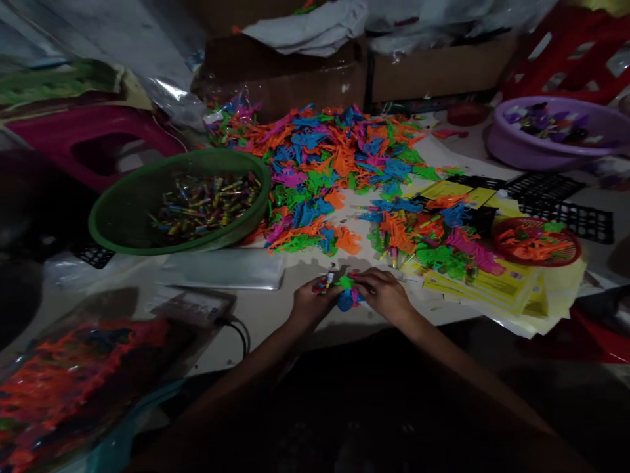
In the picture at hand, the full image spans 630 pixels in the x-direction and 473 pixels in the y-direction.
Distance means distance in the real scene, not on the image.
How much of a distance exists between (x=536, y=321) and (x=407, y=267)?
0.237m

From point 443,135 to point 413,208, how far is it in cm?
45.8

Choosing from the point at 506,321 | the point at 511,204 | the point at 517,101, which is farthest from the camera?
the point at 517,101

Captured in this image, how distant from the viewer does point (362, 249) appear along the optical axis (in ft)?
1.498

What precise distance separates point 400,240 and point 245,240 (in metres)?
0.352

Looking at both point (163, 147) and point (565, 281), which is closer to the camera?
point (565, 281)

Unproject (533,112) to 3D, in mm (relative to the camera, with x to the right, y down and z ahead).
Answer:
(630, -473, 540)

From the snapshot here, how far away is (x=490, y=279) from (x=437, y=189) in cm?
30.8

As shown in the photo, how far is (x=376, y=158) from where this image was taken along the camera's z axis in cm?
56.3

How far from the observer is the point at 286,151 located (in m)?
0.524

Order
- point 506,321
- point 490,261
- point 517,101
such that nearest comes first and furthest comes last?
1. point 506,321
2. point 490,261
3. point 517,101

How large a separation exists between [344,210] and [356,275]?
231 mm

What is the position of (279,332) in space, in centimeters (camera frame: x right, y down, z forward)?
(-5.3, 19.5, 32.6)

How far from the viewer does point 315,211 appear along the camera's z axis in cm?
48.4

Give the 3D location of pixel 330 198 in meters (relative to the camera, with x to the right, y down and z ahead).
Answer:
(0.045, -0.134, 0.546)

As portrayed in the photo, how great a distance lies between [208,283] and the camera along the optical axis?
0.459m

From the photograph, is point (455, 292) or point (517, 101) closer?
point (455, 292)

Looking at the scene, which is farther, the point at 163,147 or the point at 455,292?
the point at 163,147

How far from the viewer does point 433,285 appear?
1.275 ft

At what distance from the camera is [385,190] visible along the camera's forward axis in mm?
544

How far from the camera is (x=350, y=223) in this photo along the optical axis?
1.663 ft

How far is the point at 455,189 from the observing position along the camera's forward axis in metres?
0.491

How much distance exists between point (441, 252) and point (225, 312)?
448 millimetres
